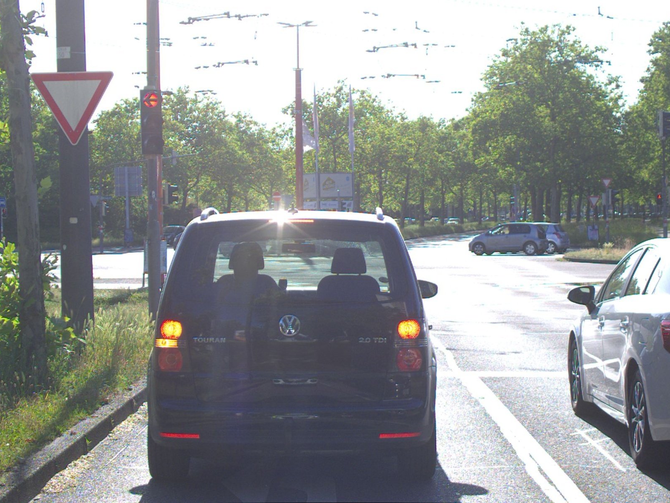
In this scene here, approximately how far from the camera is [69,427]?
9.92 meters

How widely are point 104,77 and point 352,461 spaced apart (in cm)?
738

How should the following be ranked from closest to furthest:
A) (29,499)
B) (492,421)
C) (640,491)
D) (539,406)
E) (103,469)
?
(29,499) < (640,491) < (103,469) < (492,421) < (539,406)

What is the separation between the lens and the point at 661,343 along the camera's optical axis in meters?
8.66

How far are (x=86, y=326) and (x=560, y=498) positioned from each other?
708cm

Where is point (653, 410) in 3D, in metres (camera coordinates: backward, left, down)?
(-8.96, -1.99, 0.98)

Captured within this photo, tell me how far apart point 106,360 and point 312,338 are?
5.75m

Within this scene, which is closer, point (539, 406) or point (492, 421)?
point (492, 421)

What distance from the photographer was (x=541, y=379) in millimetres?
14670

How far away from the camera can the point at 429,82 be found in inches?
1534

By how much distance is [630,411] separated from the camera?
979cm

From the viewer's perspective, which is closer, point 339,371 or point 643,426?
point 339,371

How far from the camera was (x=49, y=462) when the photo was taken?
28.3 feet

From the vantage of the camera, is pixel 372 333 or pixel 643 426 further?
pixel 643 426

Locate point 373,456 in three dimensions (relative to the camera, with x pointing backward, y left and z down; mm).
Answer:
(-8361, -223, 1186)

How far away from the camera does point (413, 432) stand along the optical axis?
7.93 meters

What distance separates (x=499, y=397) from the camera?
42.6 feet

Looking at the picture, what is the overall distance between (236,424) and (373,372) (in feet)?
2.66

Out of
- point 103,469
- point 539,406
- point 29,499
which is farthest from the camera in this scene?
point 539,406

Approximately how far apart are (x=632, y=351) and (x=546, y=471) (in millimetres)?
1235

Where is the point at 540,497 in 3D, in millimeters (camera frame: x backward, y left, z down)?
(-8193, -1174, 1394)

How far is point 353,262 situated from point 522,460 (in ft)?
7.48

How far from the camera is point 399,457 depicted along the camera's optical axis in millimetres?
8534
